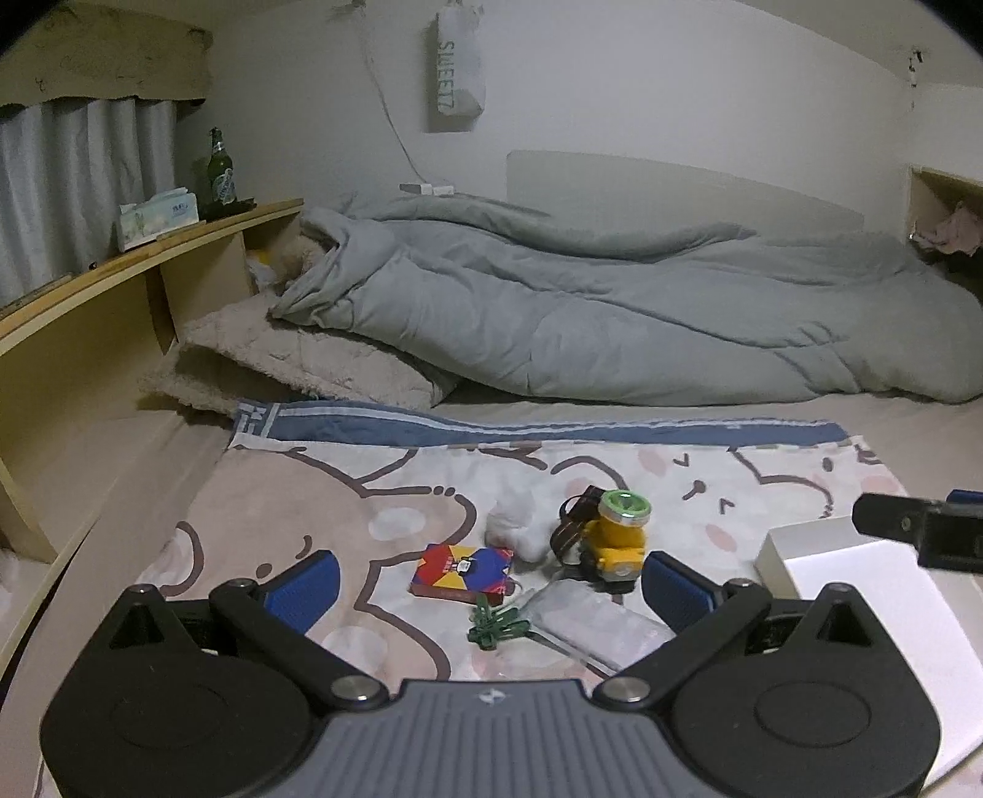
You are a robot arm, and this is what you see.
What's the distance to the grey duvet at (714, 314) from the camera position in meters? -> 0.739
How long is the multicoloured box please in meters? -> 0.092
Depth to the multicoloured box, please. (in meters) -> 0.436
